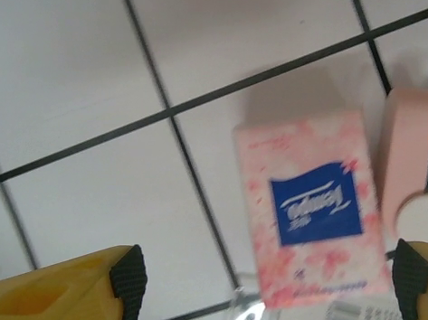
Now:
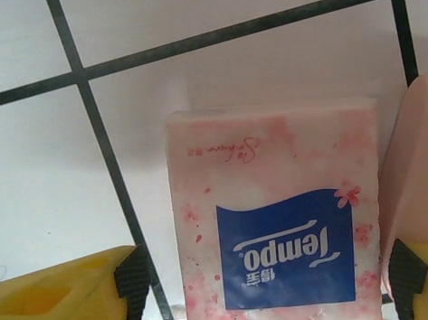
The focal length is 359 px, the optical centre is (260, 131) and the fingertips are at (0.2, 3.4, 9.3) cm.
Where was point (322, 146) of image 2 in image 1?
[330, 135]
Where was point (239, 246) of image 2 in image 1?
[284, 203]
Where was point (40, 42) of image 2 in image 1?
[144, 91]
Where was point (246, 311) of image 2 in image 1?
[294, 245]
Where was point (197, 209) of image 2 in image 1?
[257, 182]
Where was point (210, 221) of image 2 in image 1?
[265, 189]
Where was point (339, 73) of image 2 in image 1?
[339, 93]
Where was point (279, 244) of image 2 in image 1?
[309, 200]
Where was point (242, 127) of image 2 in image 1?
[280, 128]
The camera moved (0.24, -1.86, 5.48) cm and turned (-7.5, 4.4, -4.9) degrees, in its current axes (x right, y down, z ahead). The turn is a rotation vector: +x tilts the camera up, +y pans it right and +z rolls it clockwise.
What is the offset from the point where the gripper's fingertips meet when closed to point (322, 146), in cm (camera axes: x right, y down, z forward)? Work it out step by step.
Match in image 1: (330, 135)
Lens distortion: small
Corrected for the turn = (330, 135) rotated by (7.5, -4.4, 4.9) degrees = (303, 93)
Disparity in y = 93 - 146 = -53 px
Pixels from centre = 93 - 131 = -38 px
Depth = (focal length * move down - pixels from centre * move ahead) / disparity = (359 * (-1.86) - (-38) * 5.48) / (-53) = (-667.74 - (-208.24)) / (-53) = -459.5 / (-53) = 8.7 cm
Right of the camera = (x - centre x) * depth / focal length = (322 - 260) * 8.7 / 359 = 1.5 cm
Down from the camera = (y - centre y) * depth / focal length = (146 - 131) * 8.7 / 359 = 0.4 cm
From the fingertips = (right, down, depth) - fingertips = (1.5, 0.4, 8.7) - (0.2, 3.4, 9.3) = (1.3, -3.0, -0.6) cm
If I closed now, would that point be between the fingertips? no
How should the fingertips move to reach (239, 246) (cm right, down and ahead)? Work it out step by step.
Match in image 1: (284, 203)
Lens distortion: small
Corrected for the turn = (284, 203) rotated by (7.5, -4.4, 4.9) degrees = (252, 156)
Disparity in y = 156 - 246 = -90 px
Pixels from centre = 156 - 131 = 25 px
Depth = (focal length * move down - pixels from centre * move ahead) / disparity = (359 * (-1.86) - 25 * 5.48) / (-90) = (-667.74 - 137) / (-90) = -804.74 / (-90) = 8.9 cm
Right of the camera = (x - centre x) * depth / focal length = (239 - 260) * 8.9 / 359 = -0.5 cm
Down from the camera = (y - centre y) * depth / focal length = (246 - 131) * 8.9 / 359 = 2.9 cm
From the fingertips = (right, down, depth) - fingertips = (-0.5, 2.9, 8.9) - (0.2, 3.4, 9.3) = (-0.7, -0.5, -0.4) cm
If I closed now, would that point be between the fingertips? yes
